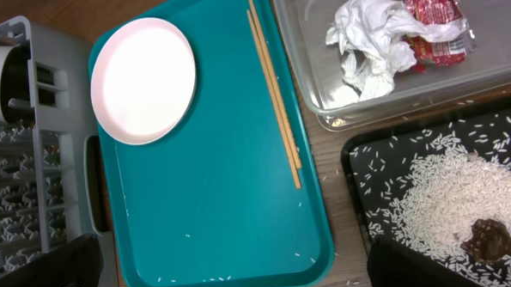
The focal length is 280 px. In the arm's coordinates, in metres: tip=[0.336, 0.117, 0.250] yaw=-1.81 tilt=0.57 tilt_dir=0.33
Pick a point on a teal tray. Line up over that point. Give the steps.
Teal tray: at (203, 186)
Where the gripper would land: (303, 185)
Error right in the picture ≈ -0.135 m
Error up in the picture ≈ -0.008 m
Picture right, in the arm's axes = (cos(yaw), sin(yaw)) = (cos(-1.81), sin(-1.81)) = (-0.237, -0.972)
Picture up, in the arm's axes = (-sin(yaw), cos(yaw)) = (0.972, -0.237)
Move = error right × picture right + error up × picture up = -0.135 × (-0.237, -0.972) + (-0.008) × (0.972, -0.237) = (0.024, 0.133) m
New position = tip + move = (0.336, 0.117) + (0.024, 0.133) = (0.360, 0.250) m
Length of the move = √(0.024² + 0.133²) = 0.135 m
Lined up to begin with (within 0.02 m)? 0.135 ≥ 0.02, so no
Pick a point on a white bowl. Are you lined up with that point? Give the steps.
White bowl: at (143, 78)
Where the gripper would land: (303, 185)
Error right in the picture ≈ -0.236 m
Error up in the picture ≈ 0.150 m
Picture right, in the arm's axes = (cos(yaw), sin(yaw)) = (cos(-1.81), sin(-1.81)) = (-0.237, -0.972)
Picture up, in the arm's axes = (-sin(yaw), cos(yaw)) = (0.972, -0.237)
Move = error right × picture right + error up × picture up = -0.236 × (-0.237, -0.972) + 0.150 × (0.972, -0.237) = (0.202, 0.194) m
New position = tip + move = (0.336, 0.117) + (0.202, 0.194) = (0.538, 0.311) m
Length of the move = √(0.202² + 0.194²) = 0.280 m
Lined up (within 0.02 m)? 0.280 ≥ 0.02, so no
